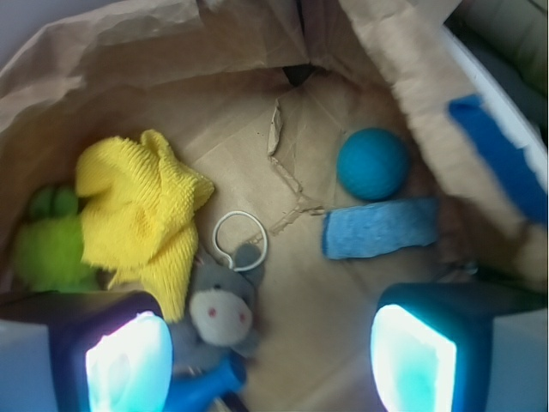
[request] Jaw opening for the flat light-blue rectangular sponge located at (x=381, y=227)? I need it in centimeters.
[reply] I'd estimate 2.8 cm.
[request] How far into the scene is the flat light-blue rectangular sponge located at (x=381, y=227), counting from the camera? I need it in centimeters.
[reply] Estimated at 15.0 cm.
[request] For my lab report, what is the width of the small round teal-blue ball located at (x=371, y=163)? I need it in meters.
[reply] Best guess: 0.040 m.
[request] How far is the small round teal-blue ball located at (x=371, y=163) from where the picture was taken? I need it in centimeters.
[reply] The small round teal-blue ball located at (x=371, y=163) sits about 15.3 cm away.
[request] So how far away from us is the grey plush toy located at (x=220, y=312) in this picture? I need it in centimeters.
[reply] I'd estimate 13.1 cm.
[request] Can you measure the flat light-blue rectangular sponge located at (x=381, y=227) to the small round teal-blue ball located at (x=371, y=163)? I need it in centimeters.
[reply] Estimated: 3.5 cm.
